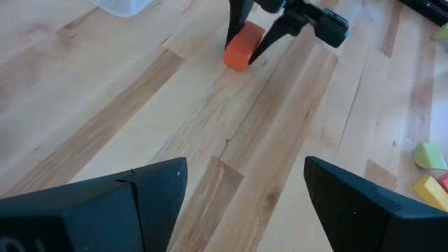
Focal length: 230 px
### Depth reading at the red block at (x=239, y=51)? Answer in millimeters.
Roughly 279 millimetres

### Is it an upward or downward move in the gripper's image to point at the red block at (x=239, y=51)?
Up

